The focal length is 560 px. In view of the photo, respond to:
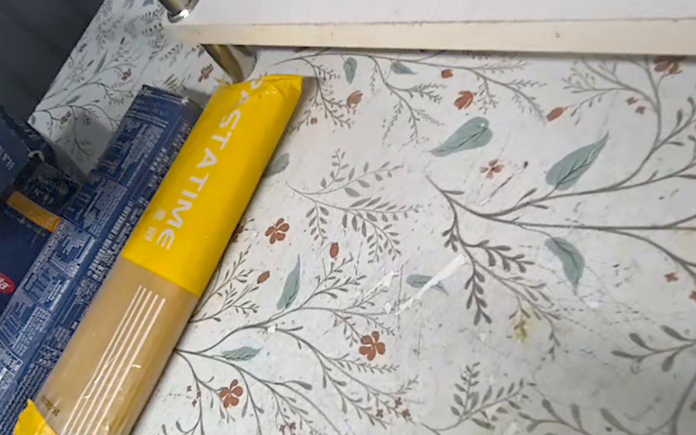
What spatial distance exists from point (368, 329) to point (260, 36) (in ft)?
0.588

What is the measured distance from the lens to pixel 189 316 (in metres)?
0.333

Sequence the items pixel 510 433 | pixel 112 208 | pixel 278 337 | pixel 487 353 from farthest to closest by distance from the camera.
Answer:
pixel 112 208 > pixel 278 337 > pixel 487 353 > pixel 510 433

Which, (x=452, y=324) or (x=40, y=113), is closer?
(x=452, y=324)

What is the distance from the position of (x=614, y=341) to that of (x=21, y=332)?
0.370 metres

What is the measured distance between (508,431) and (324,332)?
0.108m

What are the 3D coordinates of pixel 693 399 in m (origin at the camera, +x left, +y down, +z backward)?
(-0.121, 0.060, -0.192)

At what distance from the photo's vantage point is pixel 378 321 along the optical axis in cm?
27.5

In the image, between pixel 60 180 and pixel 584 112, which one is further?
pixel 60 180

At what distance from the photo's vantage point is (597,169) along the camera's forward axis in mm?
254

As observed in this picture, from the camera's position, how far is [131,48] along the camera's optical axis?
1.922ft

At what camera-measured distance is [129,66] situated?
0.569 metres

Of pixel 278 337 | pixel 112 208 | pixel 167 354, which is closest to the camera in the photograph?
pixel 278 337

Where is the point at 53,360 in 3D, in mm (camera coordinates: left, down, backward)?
(205, 94, -373)

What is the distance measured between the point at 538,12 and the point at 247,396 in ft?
0.717

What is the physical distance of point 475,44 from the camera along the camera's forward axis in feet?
0.825

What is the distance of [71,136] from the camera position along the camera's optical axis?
563mm

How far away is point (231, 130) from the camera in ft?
1.195

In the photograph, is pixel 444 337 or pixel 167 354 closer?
pixel 444 337

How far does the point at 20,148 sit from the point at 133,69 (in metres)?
0.155

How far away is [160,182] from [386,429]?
236mm

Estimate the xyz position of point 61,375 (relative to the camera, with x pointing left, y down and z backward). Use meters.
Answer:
(0.182, 0.095, -0.341)

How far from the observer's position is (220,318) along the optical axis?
33.2 cm
